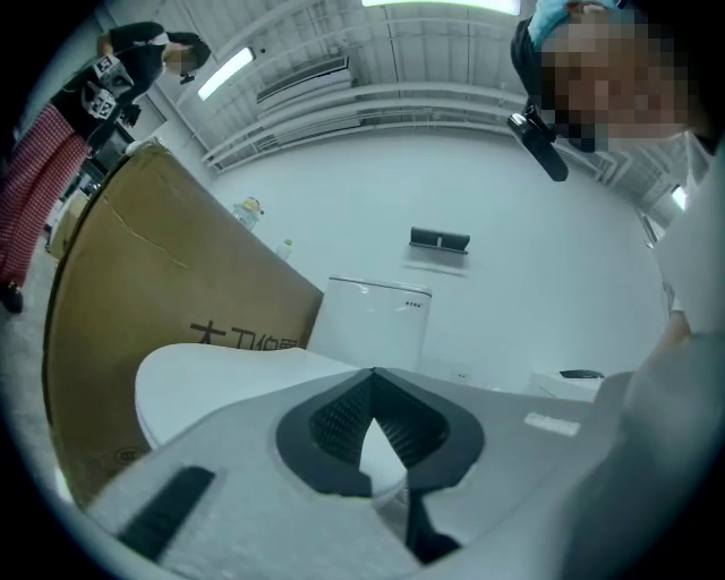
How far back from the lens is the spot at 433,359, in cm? 65.9
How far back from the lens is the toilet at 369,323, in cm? 51.4
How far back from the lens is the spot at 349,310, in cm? 54.3
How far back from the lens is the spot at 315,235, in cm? 106.0
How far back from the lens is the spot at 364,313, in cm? 53.0
